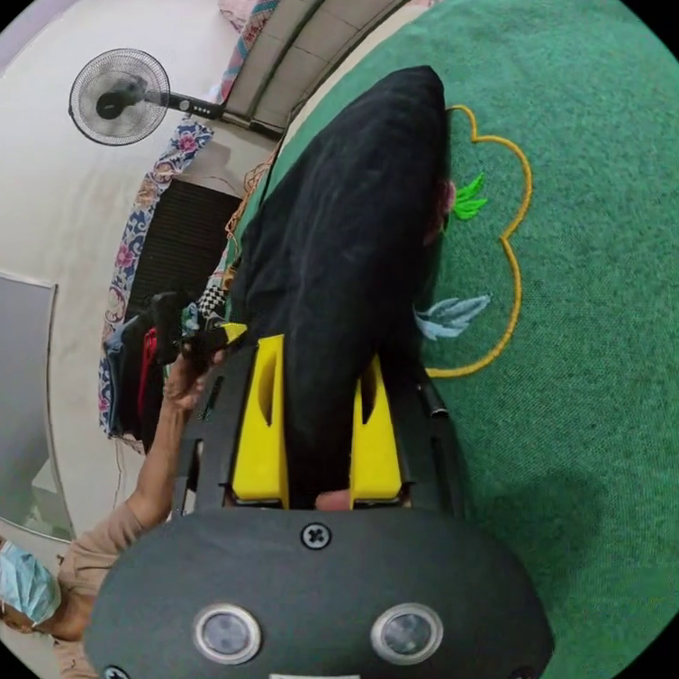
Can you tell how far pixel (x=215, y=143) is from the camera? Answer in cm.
112.1 cm

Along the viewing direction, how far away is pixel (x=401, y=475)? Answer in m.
0.063 m

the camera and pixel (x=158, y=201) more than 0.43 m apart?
yes

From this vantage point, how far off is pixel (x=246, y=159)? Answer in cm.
125.9 cm

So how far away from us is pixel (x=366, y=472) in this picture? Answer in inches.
2.5 in

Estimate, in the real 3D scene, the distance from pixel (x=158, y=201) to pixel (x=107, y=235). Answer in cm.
33.7 cm

